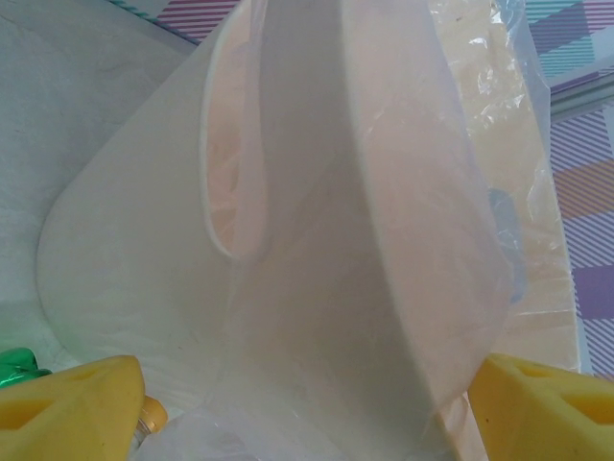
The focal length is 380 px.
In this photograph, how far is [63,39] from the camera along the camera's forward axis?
322 millimetres

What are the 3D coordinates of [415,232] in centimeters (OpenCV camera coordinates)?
(2.1, 0.0, 6.9)

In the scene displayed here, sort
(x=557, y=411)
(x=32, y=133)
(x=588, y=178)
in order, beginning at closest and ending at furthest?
(x=557, y=411) → (x=32, y=133) → (x=588, y=178)

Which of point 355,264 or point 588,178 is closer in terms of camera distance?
point 355,264

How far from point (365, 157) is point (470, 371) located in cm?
5.1

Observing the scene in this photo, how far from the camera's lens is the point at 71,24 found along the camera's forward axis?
0.329m

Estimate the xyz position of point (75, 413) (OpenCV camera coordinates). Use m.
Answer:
(-0.041, 0.033, 0.067)

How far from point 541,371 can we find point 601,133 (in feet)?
2.484

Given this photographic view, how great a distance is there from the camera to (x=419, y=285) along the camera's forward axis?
69 millimetres

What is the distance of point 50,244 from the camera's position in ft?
0.808

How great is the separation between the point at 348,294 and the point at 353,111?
0.033m

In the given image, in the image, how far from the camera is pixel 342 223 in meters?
0.069

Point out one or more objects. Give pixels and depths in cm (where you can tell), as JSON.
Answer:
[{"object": "bin", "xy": [317, 240]}, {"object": "green bottle", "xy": [17, 363], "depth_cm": 23.2}]

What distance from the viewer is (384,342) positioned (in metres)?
0.069

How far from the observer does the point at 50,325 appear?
0.897 ft

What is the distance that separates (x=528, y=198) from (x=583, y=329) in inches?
21.15

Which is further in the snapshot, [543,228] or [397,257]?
[543,228]

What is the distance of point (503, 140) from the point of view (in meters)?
0.255
